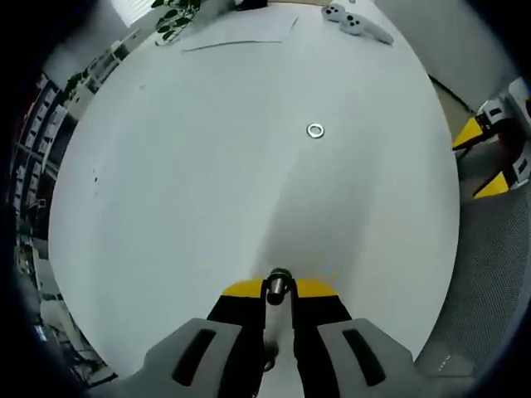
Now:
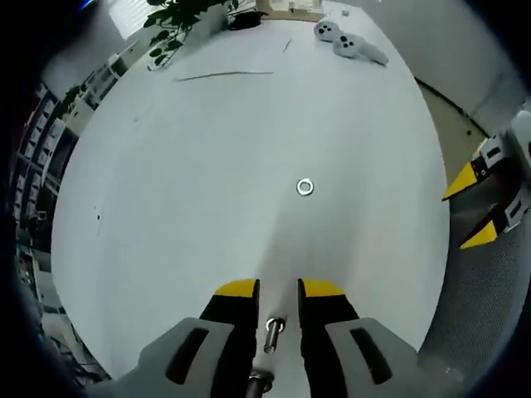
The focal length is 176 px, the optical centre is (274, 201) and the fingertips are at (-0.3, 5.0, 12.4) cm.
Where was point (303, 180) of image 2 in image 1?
[313, 124]
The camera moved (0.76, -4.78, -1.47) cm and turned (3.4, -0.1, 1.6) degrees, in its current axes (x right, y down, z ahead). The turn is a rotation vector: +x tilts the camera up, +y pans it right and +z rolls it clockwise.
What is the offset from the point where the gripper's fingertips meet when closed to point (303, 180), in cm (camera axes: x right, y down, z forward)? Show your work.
Match in image 1: (313, 124)
Lens distortion: too large to triangulate
Depth ≈ 19.2 cm
Right of the camera = (x − centre x) × depth / focal length = (303 − 274) × 19.2 / 176 = 3.2 cm
Down from the camera = (y − centre y) × depth / focal length = (180 − 201) × 19.2 / 176 = -2.3 cm
From the fingertips = (right, down, depth) − fingertips = (3.2, -2.3, 19.2) − (-0.3, 5.0, 12.4) = (3.5, -7.3, 6.8) cm
Is that point where the fingertips would close? no
